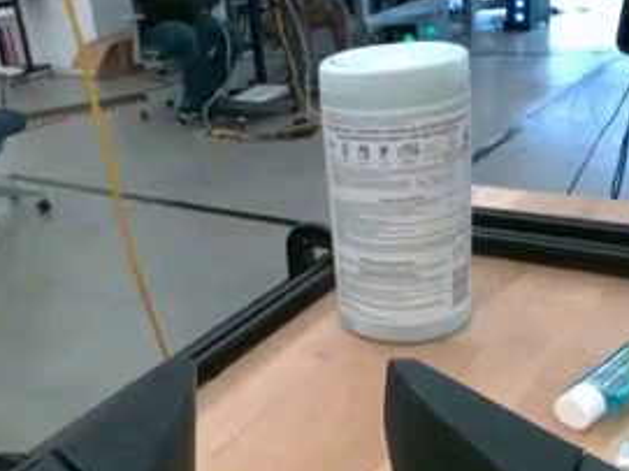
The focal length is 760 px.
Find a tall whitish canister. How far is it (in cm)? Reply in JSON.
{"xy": [393, 87], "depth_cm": 50.3}
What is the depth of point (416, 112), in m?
0.51
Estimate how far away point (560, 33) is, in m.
5.22
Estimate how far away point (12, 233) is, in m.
3.52
